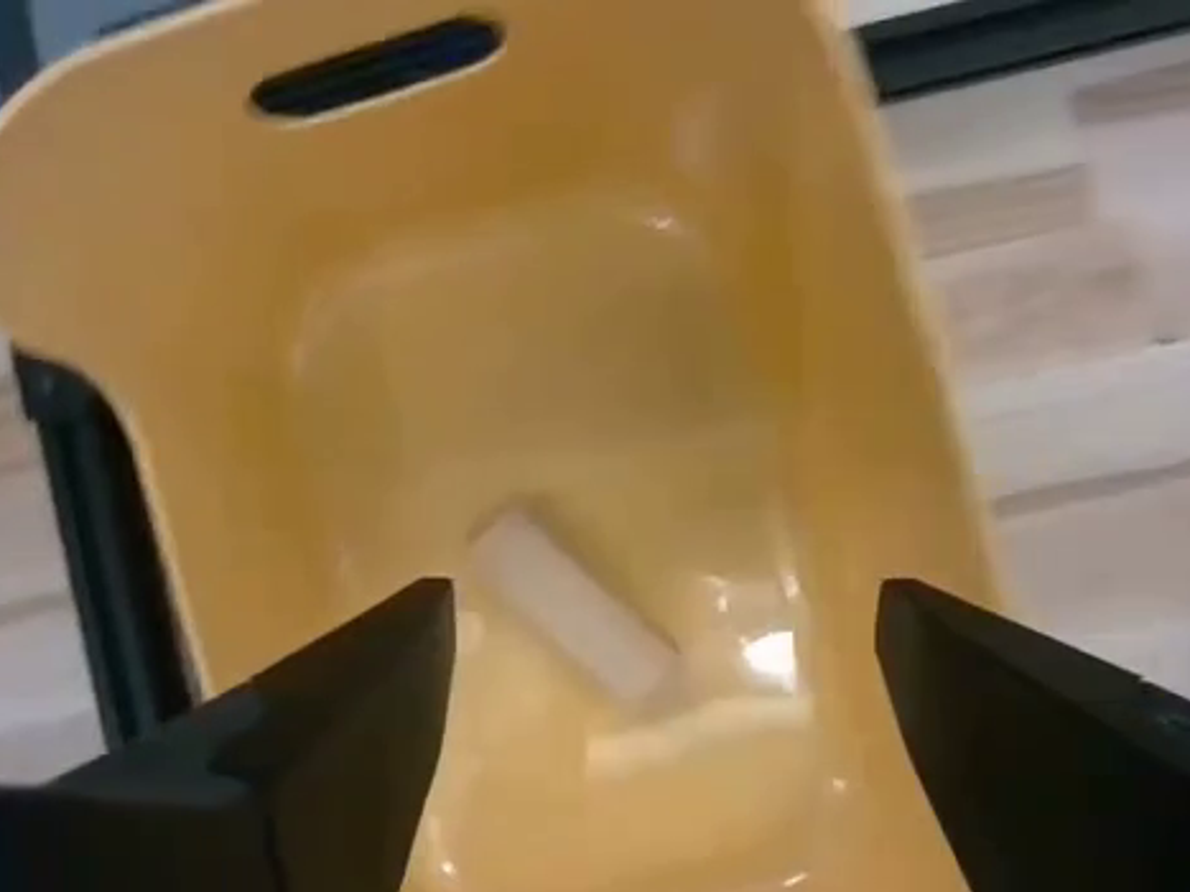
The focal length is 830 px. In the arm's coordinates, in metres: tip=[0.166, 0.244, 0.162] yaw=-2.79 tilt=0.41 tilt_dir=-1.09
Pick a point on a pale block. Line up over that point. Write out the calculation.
Pale block: pixel (569, 605)
Where the gripper would land: (657, 554)
Error right in the picture ≈ -0.028 m
Error up in the picture ≈ -0.016 m
Picture right, in the arm's axes = (cos(yaw), sin(yaw)) = (cos(-2.79), sin(-2.79)) = (-0.939, -0.344)
Picture up, in the arm's axes = (-sin(yaw), cos(yaw)) = (0.344, -0.939)
Move = error right × picture right + error up × picture up = -0.028 × (-0.939, -0.344) + (-0.016) × (0.344, -0.939) = (0.021, 0.025) m
New position = tip + move = (0.166, 0.244) + (0.021, 0.025) = (0.187, 0.269) m
Length of the move = √(0.021² + 0.025²) = 0.033 m
Lined up before moving (within 0.02 m)? 0.033 ≥ 0.02, so no
